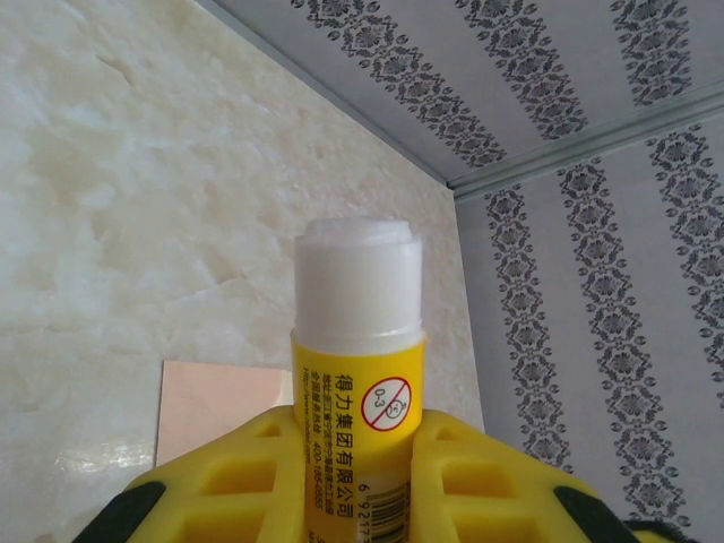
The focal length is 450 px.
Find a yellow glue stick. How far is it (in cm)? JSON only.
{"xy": [358, 336], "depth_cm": 7.2}
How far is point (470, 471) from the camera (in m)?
0.070
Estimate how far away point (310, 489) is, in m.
0.078
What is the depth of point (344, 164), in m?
0.544
